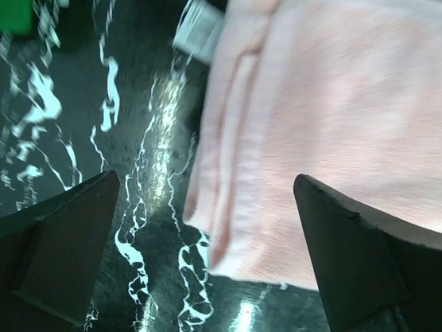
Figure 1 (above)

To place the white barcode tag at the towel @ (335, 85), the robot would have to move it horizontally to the right in the image.
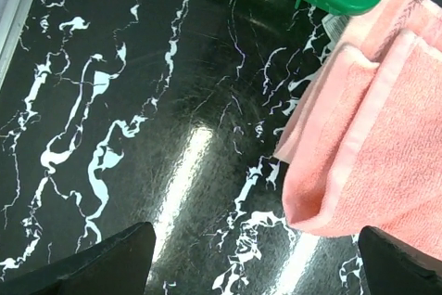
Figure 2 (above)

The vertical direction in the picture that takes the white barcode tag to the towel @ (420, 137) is down.
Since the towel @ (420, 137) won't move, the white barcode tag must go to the right in the image to meet it.
